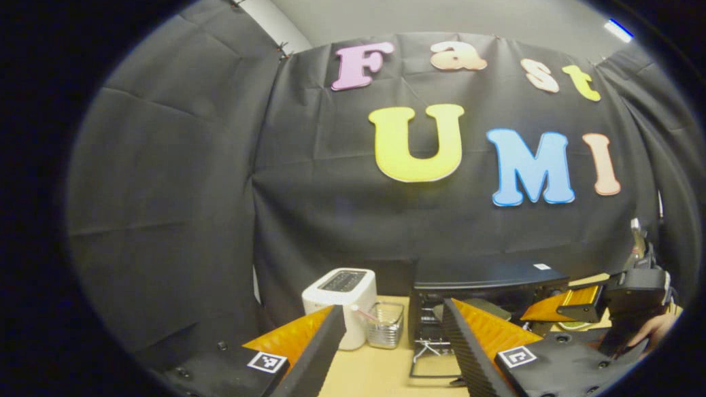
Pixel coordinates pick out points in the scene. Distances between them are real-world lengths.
Measured point to point, pixel (487, 318) and pixel (261, 250) are 927 millimetres apart.
Measured point to point, pixel (379, 179) and pixel (224, 263) are 660 millimetres apart.
Measured point to point, pixel (234, 284) and pixel (374, 84) are 1072 millimetres apart.
In camera coordinates, pixel (261, 250) has a depth of 866 millimetres.
Checking pixel (487, 318) against pixel (379, 179), the farther from the camera turns out to be pixel (379, 179).
From the viewpoint of this photo, pixel (374, 84) is 829 millimetres away.
